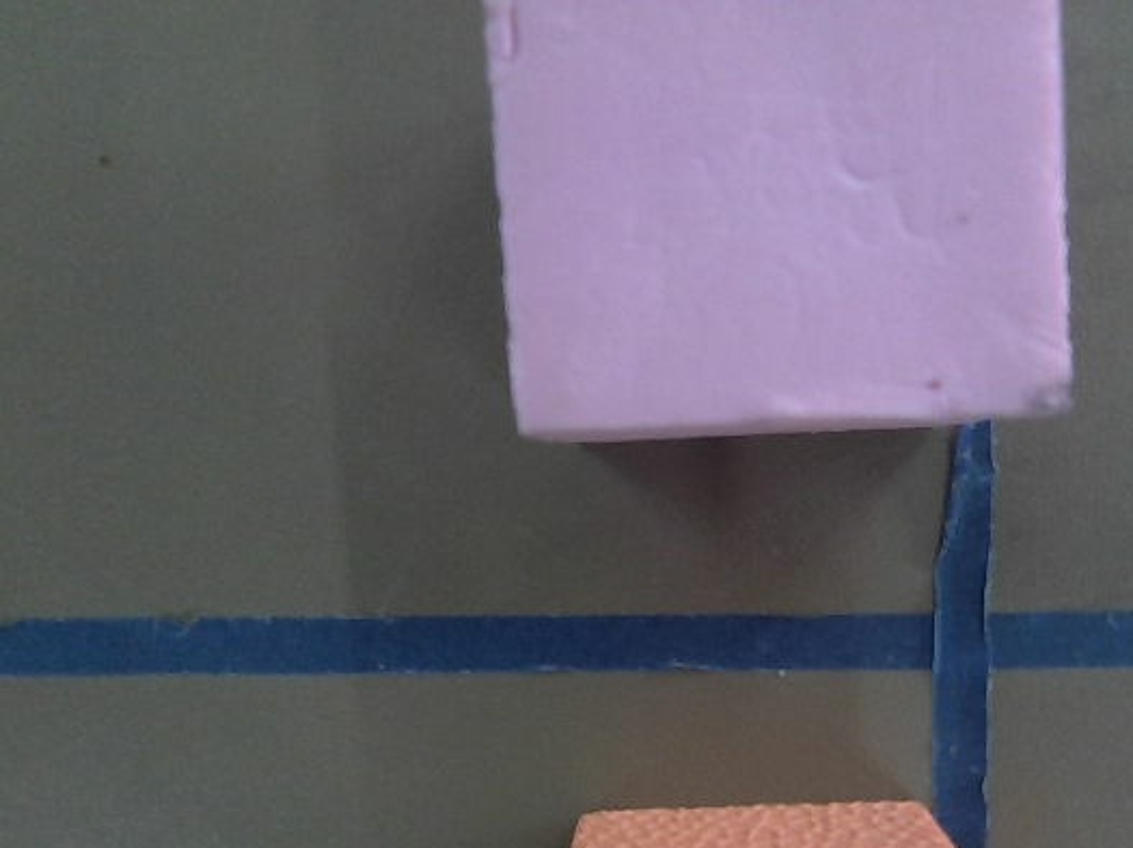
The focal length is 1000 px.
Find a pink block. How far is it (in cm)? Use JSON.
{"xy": [784, 210], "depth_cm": 10.9}
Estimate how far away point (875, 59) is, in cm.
10.8
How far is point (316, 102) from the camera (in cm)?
16.5
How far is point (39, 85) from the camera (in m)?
0.164
